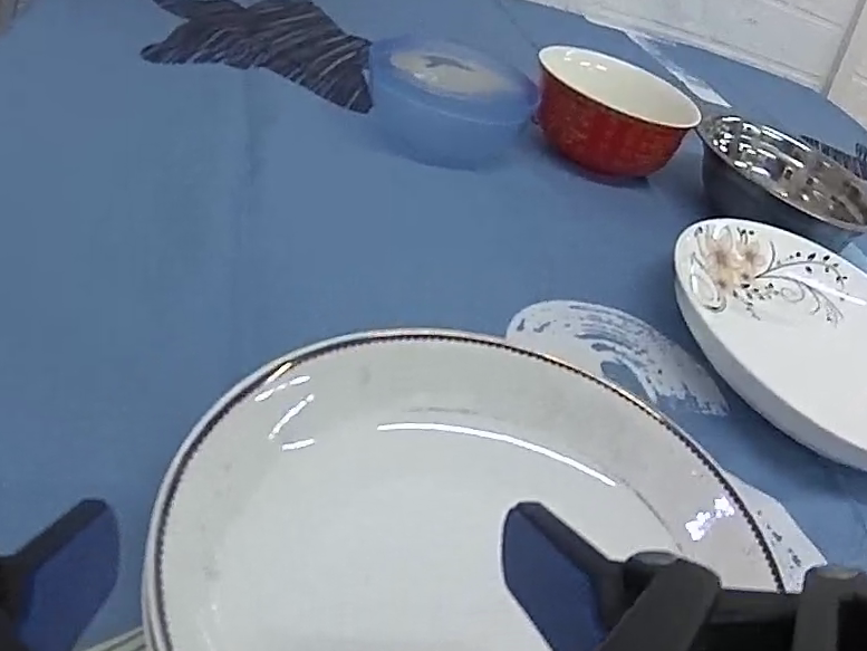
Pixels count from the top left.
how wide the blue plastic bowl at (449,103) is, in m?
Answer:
My estimate is 0.086m.
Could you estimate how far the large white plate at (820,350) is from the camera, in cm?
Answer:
Its depth is about 37.8cm.
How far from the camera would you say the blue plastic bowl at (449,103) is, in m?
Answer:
About 0.422m.
